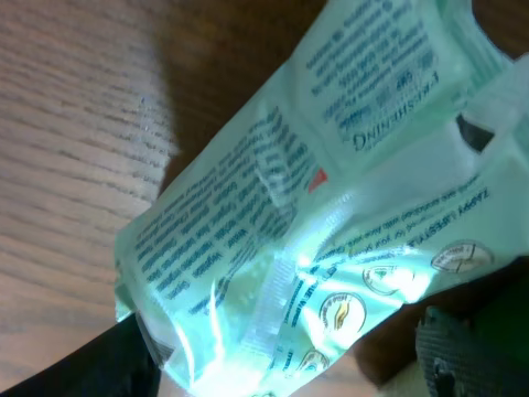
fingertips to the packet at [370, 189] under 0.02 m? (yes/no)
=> no
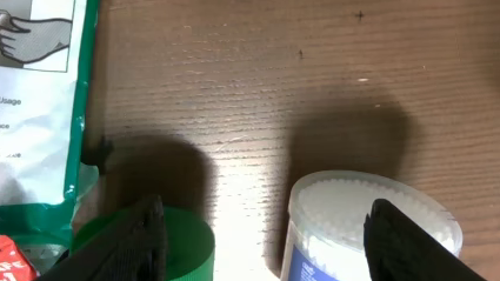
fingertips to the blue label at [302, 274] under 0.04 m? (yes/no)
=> no
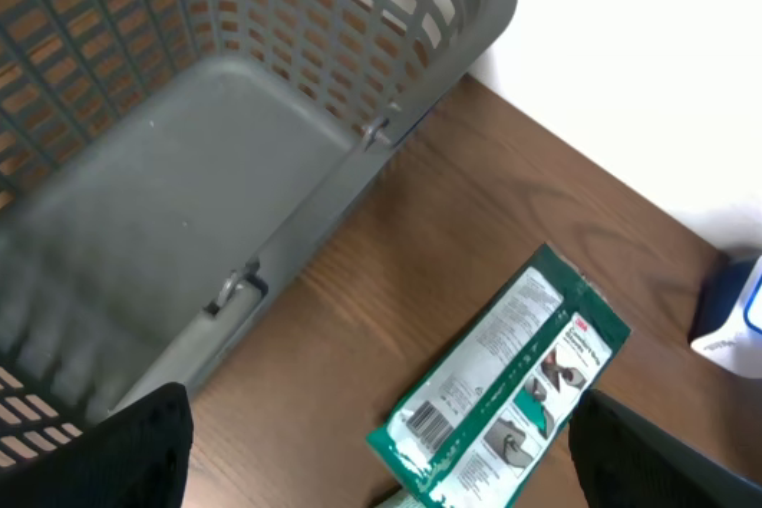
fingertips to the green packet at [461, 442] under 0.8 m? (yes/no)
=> yes
